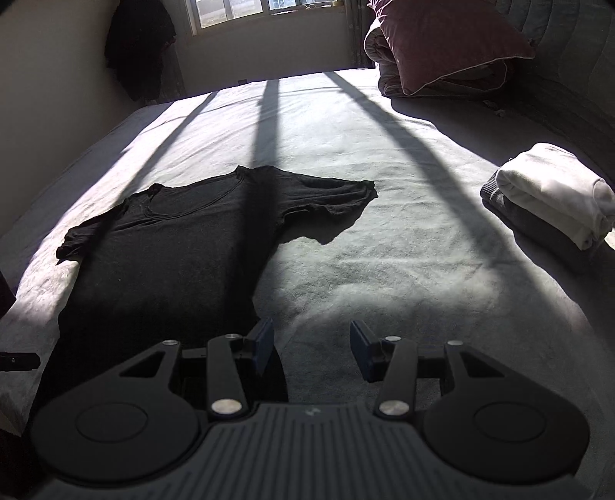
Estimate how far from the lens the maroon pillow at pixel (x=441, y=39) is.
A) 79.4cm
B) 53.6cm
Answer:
B
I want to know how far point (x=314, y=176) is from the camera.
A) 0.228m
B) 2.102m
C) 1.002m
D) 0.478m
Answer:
D
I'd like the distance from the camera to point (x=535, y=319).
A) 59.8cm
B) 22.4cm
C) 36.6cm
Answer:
B
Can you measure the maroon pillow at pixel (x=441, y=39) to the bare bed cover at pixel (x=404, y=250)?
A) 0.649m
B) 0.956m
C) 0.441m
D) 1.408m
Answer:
A
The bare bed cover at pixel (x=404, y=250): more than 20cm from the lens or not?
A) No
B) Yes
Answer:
B
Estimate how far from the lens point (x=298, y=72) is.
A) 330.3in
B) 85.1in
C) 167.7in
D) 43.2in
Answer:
B
